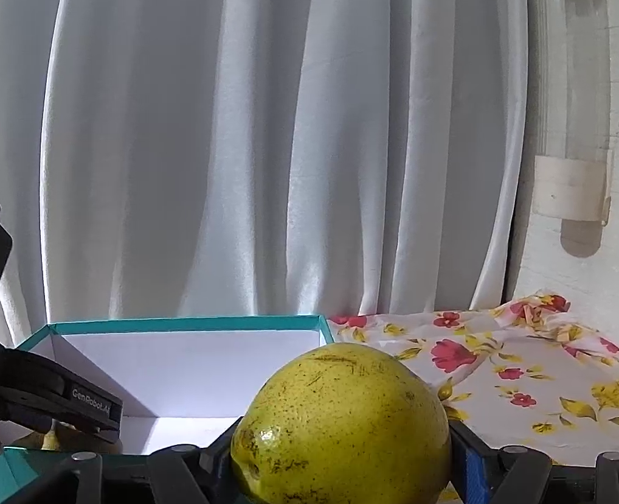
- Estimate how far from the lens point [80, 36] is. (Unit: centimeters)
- It's 47.1 cm away.
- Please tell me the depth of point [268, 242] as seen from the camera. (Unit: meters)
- Close to 0.628 m.
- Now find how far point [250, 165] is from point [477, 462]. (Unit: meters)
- ~0.537 m
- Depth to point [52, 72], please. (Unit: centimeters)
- Somewhere near 46.6 cm.
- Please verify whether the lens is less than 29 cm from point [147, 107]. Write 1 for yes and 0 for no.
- 0
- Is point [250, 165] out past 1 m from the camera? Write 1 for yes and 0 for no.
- 0
